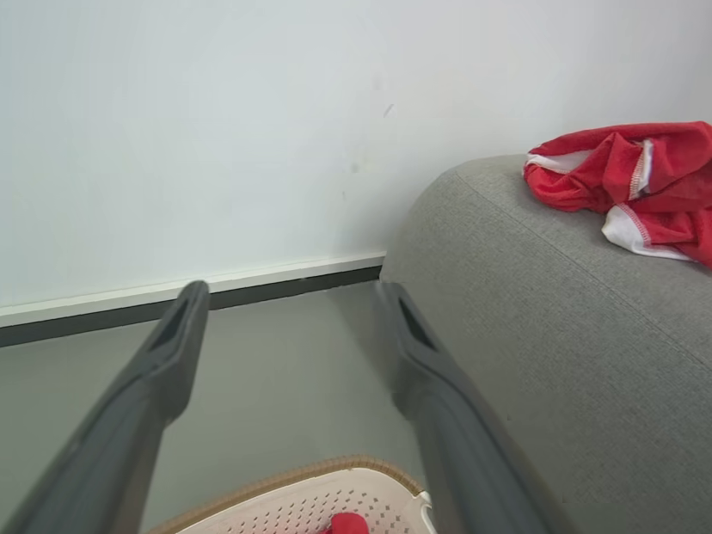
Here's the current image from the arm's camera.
<question>Is pixel (125, 402) or is pixel (121, 55) the farther one from the camera?</question>
<answer>Pixel (121, 55).</answer>
<question>the depth at pixel (312, 531), in m? A rough figure will do.</question>
<answer>0.45 m.</answer>
<question>Tell me the distance from the camera to pixel (673, 401). I need it in m. A rough figure will do.</question>
<answer>0.39 m.</answer>
<question>is pixel (263, 212) more distant from the lens than pixel (414, 494)
Answer yes or no.</question>
<answer>Yes.</answer>
<question>what is distance of pixel (138, 73) to the camera
I need it in m. A rough figure will do.</question>
<answer>0.43 m.</answer>
